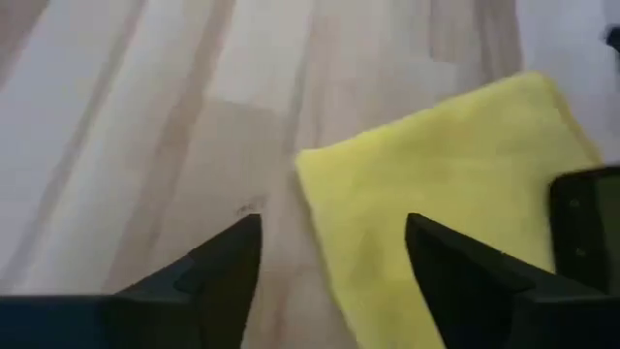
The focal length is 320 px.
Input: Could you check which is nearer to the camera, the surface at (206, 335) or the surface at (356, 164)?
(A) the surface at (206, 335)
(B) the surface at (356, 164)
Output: A
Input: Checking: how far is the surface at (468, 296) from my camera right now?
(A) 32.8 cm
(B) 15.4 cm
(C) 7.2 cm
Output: C
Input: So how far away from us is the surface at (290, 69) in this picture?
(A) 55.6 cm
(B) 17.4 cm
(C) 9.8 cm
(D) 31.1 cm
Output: B
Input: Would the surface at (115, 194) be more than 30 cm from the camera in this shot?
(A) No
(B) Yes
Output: A
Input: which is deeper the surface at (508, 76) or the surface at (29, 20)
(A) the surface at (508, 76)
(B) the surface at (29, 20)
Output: A
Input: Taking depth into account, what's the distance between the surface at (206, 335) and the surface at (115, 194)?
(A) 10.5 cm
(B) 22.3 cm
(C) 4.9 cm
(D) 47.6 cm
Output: A
